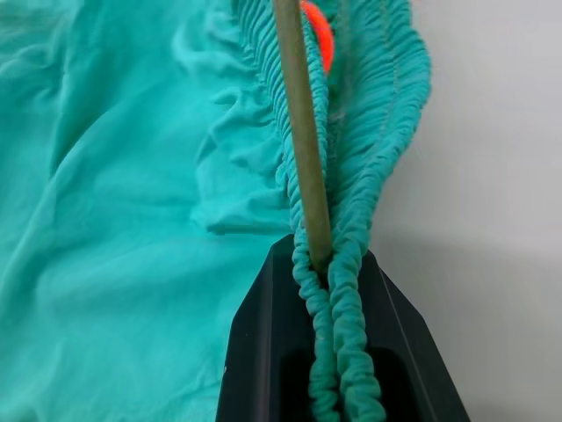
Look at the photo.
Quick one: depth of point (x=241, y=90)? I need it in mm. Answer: 116 mm
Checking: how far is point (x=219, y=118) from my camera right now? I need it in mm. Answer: 118 mm
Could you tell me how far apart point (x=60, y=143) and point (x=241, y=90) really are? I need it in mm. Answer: 77 mm
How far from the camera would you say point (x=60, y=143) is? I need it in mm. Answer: 135 mm
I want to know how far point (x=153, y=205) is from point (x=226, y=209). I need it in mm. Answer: 30 mm
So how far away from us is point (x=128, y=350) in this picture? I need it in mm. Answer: 106 mm
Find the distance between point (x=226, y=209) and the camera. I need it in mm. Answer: 106 mm
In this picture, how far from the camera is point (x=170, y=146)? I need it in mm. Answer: 124 mm
